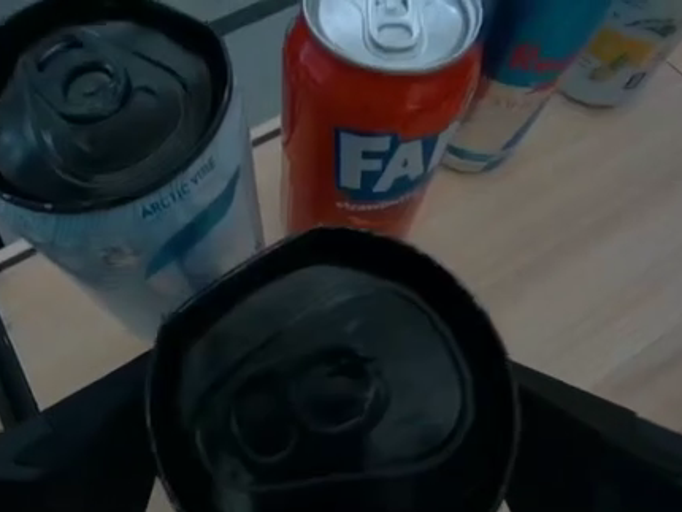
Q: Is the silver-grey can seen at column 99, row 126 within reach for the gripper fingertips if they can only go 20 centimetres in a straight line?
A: yes
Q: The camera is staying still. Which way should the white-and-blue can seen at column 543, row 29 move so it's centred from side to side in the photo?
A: left
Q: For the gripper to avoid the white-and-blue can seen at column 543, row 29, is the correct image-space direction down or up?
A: down
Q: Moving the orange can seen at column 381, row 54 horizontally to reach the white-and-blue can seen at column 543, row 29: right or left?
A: right
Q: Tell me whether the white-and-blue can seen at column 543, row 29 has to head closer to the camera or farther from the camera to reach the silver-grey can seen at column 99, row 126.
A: closer
